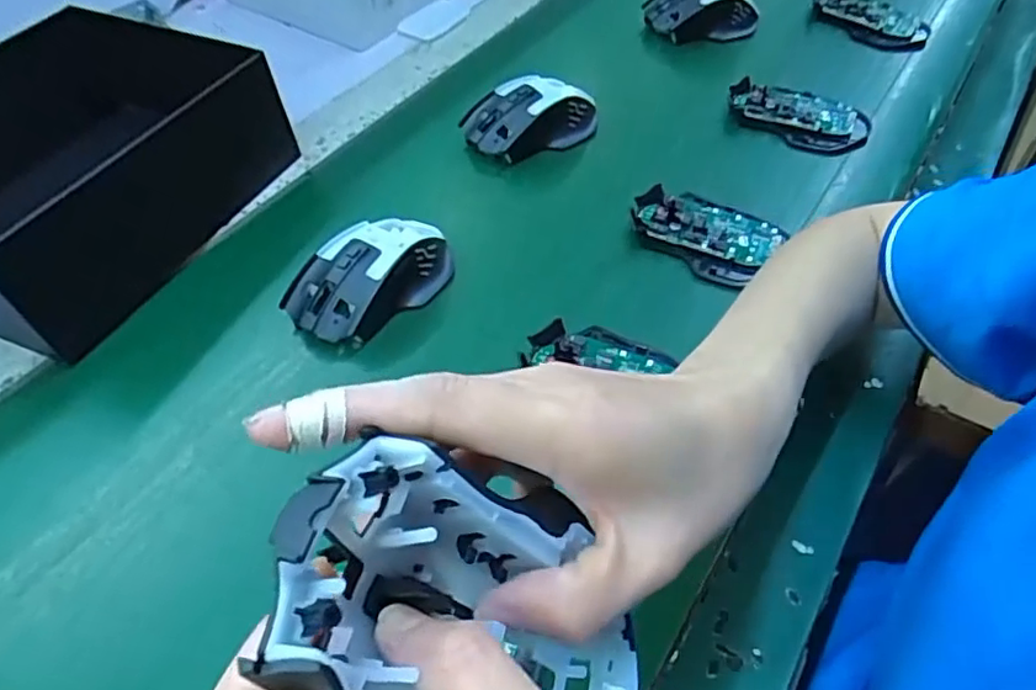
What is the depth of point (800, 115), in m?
0.571
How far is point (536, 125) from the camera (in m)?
0.539
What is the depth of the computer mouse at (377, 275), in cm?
45.3
